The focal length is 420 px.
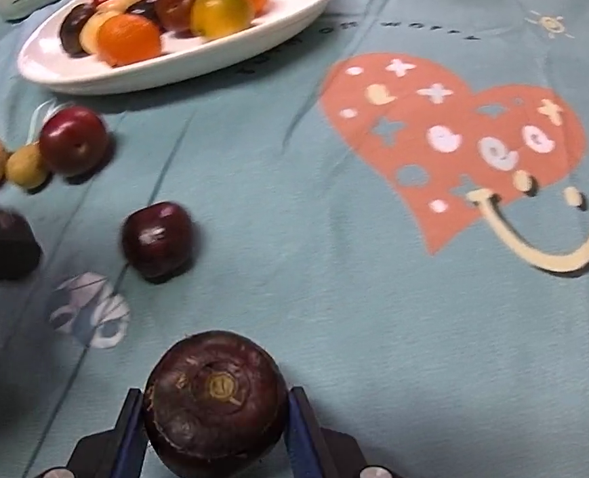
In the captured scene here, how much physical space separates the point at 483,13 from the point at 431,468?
1.063 feet

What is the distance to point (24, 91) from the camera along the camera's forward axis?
27.7 centimetres

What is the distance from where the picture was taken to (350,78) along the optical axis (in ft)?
0.75

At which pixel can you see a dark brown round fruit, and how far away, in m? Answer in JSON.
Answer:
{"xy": [216, 401], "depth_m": 0.099}

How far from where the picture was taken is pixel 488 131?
0.20 m

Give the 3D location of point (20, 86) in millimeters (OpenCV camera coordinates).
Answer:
(-223, -140, 283)

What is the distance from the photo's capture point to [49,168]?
0.21 metres

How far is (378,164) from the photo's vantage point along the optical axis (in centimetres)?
19.1

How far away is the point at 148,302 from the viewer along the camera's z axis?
0.525 ft

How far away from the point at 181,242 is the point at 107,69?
18.5cm

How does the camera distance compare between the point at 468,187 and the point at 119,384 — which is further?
the point at 468,187

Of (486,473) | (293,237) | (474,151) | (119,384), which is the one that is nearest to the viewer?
(486,473)

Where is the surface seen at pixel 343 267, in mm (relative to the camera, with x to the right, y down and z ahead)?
(19, 11, 163)

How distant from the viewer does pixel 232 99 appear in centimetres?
22.6

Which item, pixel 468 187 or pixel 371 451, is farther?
pixel 468 187

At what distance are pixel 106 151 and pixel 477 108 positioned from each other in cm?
20.8

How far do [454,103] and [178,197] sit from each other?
156 mm

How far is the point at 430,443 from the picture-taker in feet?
0.40
